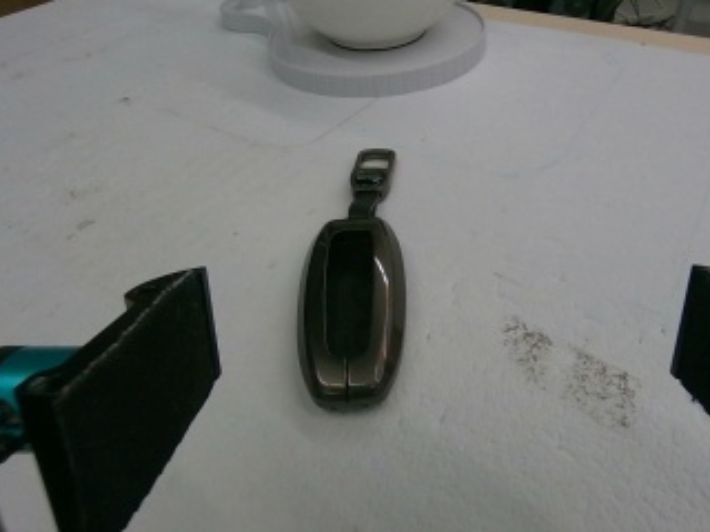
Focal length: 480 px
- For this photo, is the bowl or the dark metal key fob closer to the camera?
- the dark metal key fob
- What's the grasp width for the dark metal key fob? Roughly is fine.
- 0.04 m
